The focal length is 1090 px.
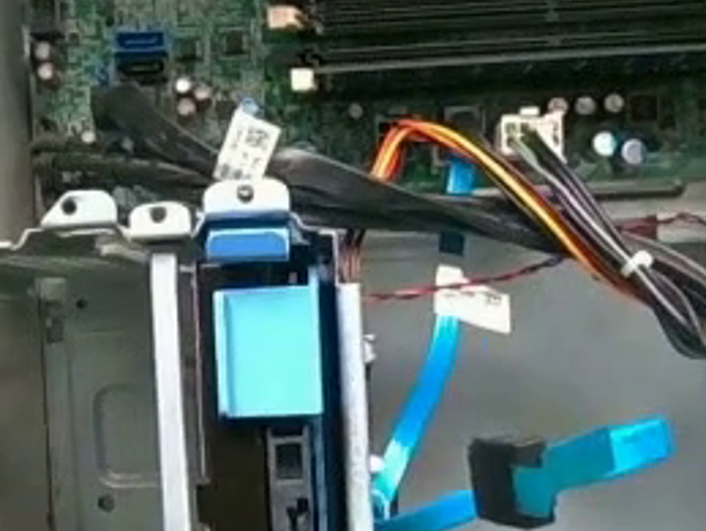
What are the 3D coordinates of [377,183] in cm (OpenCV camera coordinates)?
(0.6, -2.1, 29.2)

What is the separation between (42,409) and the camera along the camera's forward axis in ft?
1.185

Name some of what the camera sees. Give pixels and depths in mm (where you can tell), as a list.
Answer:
- flat blue cable [554,472]
- disk [282,510]: 222 mm

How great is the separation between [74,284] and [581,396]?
0.179 meters

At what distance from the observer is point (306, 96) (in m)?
0.359

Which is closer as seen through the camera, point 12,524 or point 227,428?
point 227,428

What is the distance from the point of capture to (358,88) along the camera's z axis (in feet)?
1.161

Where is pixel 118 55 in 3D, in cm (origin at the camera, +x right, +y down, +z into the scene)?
(-7.7, -6.8, 35.3)

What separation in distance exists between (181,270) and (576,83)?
0.184m

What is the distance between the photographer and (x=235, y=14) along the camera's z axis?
0.362 m

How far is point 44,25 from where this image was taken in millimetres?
350

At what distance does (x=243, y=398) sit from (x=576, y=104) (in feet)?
0.600

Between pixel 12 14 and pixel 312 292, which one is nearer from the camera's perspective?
pixel 312 292

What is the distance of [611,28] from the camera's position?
1.183 ft

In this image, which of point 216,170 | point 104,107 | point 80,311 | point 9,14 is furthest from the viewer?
point 80,311

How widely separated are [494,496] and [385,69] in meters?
0.138

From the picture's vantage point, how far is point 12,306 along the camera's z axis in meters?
0.330

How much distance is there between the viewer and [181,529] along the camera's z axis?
8.62 inches
